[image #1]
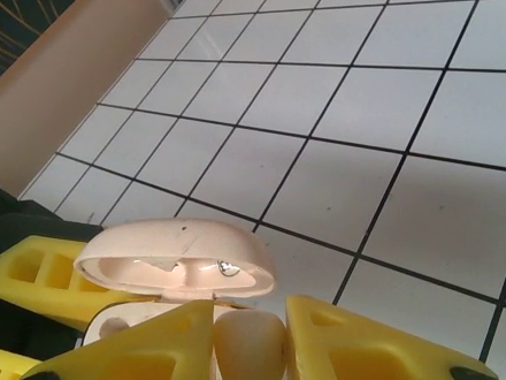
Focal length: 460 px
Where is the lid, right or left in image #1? left
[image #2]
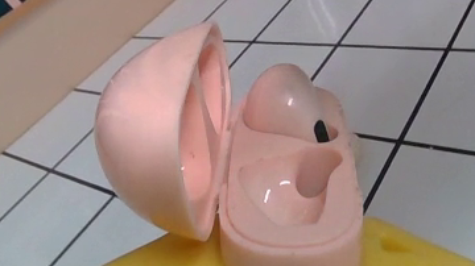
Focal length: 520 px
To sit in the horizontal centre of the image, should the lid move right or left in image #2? right
